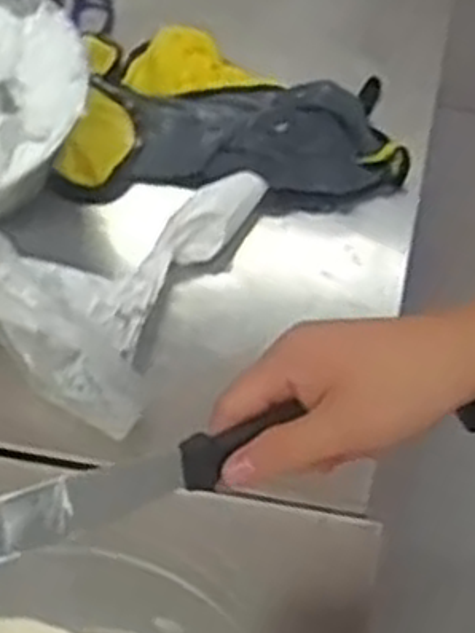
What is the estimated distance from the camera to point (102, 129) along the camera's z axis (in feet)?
2.872

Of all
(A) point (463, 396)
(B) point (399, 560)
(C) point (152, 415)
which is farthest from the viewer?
(B) point (399, 560)

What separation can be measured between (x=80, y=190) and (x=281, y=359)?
1.338 feet

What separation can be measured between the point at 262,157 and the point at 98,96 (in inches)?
5.63

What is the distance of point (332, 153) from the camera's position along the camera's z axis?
2.751ft

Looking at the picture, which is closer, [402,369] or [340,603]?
[402,369]

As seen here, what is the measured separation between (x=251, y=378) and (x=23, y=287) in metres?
0.218

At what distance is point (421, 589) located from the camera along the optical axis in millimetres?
1449

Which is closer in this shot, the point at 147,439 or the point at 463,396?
the point at 463,396

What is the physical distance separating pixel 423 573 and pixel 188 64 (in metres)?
0.820

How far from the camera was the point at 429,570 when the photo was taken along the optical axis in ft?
4.736

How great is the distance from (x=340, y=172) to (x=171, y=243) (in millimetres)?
141

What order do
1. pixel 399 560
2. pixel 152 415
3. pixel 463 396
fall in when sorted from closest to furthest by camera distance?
pixel 463 396 < pixel 152 415 < pixel 399 560

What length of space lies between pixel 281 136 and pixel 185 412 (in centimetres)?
22.1

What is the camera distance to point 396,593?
1.450 m

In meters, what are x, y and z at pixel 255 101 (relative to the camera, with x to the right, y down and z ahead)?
(0.015, -0.168, 0.880)

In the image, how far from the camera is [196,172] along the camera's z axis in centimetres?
86.5

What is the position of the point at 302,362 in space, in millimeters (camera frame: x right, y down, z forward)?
(29, 21, 491)

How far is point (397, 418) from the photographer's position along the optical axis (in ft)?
1.581

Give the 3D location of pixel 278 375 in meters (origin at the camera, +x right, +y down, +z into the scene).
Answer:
(0.018, 0.027, 0.495)

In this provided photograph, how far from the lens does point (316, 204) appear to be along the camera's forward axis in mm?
870

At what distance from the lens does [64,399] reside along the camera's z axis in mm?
761
